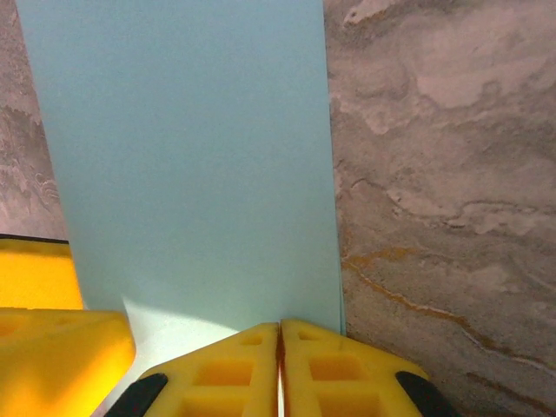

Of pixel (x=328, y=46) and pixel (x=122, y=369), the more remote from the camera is pixel (x=122, y=369).
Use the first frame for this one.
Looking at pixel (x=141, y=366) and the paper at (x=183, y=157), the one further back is pixel (x=141, y=366).
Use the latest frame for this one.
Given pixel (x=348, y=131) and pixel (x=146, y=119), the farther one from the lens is pixel (x=146, y=119).
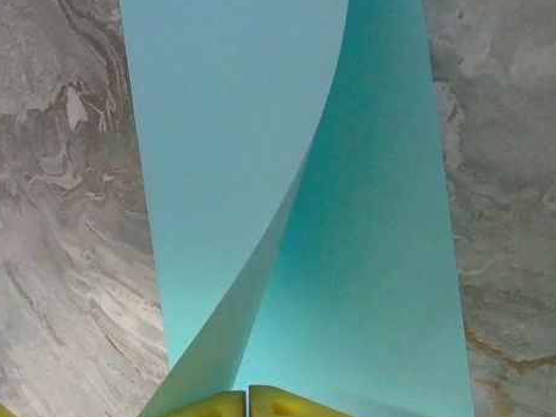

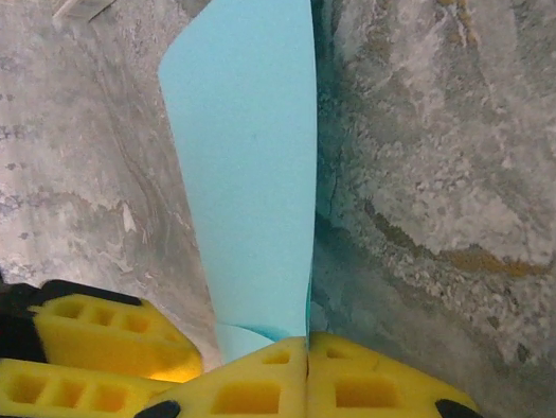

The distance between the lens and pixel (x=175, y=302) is 20.8 cm.
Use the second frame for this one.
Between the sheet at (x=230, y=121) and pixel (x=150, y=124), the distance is 4.4 cm.
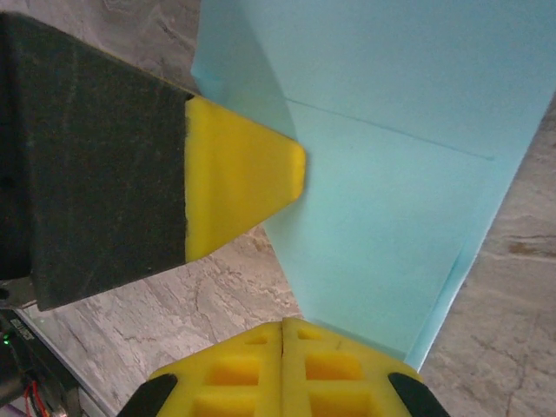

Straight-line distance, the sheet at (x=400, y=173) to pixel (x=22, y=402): 45.3 cm.
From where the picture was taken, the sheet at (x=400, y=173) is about 8.4 cm away.
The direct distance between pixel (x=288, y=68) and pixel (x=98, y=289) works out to 7.4 cm.
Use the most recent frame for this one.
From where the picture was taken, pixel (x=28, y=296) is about 7.6 cm away.
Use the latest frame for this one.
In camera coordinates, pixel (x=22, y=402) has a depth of 35.2 cm.
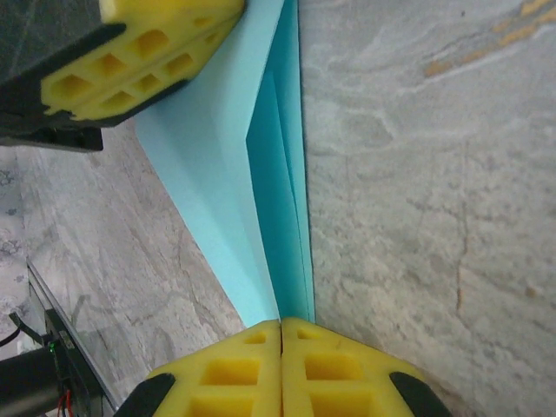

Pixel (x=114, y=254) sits 21.3 cm from the camera.
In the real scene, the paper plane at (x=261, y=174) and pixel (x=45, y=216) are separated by 39.8 cm, point to point.
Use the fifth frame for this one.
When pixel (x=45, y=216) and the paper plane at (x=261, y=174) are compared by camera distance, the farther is pixel (x=45, y=216).
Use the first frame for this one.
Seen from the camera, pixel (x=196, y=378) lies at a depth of 6.4 cm.
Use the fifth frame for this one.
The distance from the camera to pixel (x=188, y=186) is 13.0 cm.
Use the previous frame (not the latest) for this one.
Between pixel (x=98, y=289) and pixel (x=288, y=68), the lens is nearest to pixel (x=98, y=289).
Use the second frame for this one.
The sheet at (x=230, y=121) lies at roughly 13.1 cm from the camera.
